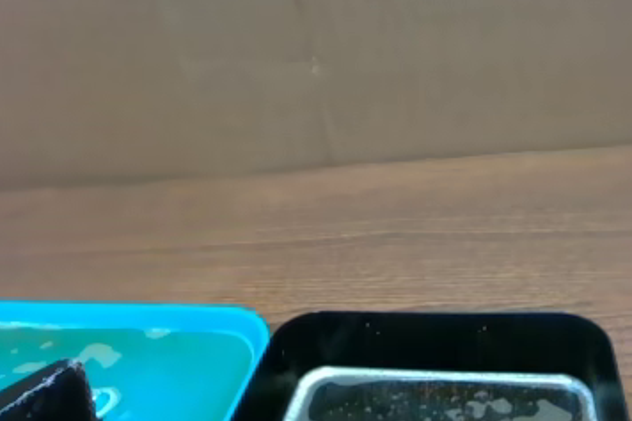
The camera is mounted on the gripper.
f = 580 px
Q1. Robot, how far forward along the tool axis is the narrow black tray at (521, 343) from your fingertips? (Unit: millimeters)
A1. Projected onto the approach axis, the distance from the fingertips to the narrow black tray at (521, 343) comes to 184 mm.

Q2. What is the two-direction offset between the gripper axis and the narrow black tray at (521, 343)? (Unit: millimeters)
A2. The in-plane displacement from the gripper axis to the narrow black tray at (521, 343) amounts to 87 mm to the right and 146 mm down.

